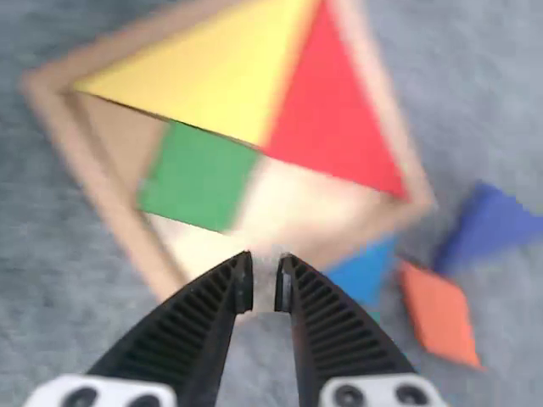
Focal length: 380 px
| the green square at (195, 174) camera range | 5.8 inches |
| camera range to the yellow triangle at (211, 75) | 5.6 inches |
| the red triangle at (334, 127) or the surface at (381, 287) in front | the red triangle at (334, 127) |
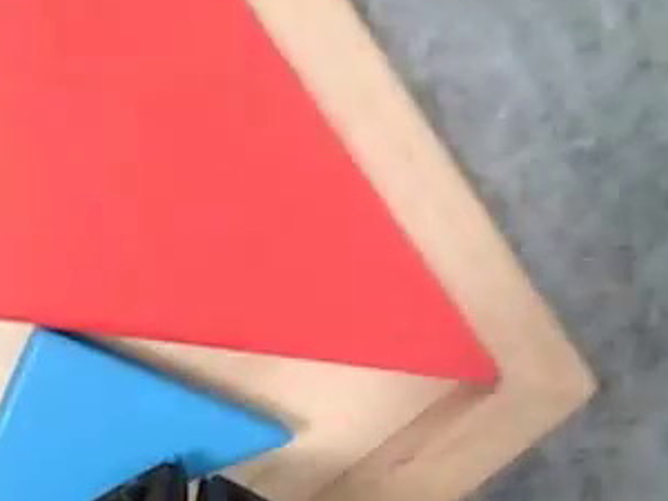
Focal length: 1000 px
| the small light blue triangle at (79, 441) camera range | 4.7 inches |
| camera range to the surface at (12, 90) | 4.5 inches |
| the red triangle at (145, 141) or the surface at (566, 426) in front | the red triangle at (145, 141) |
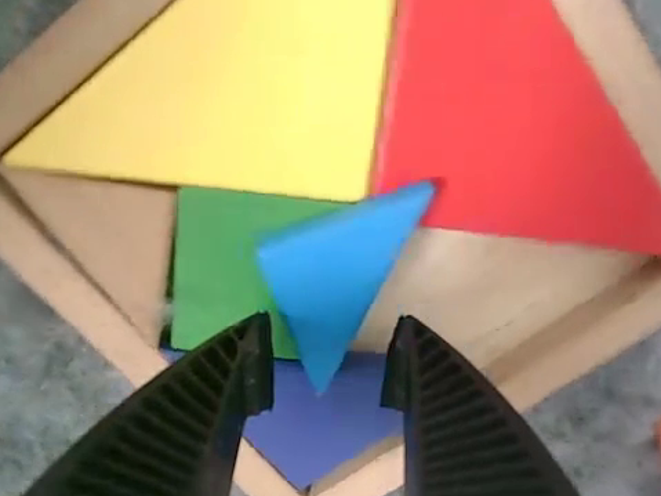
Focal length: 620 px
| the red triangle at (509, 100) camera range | 4.6 inches |
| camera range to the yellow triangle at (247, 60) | 4.4 inches |
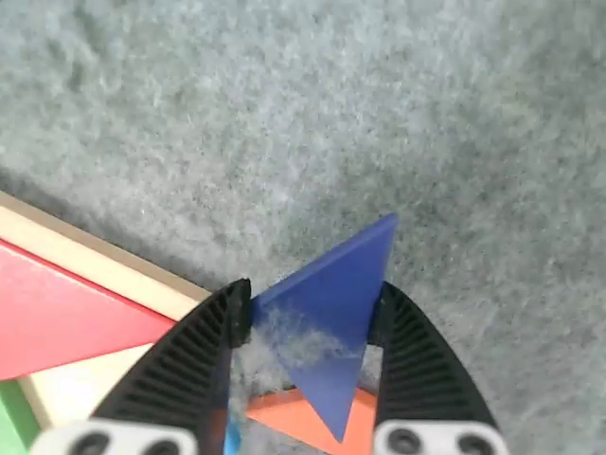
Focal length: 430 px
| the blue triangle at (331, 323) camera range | 4.9 inches |
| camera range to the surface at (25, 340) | 5.4 inches |
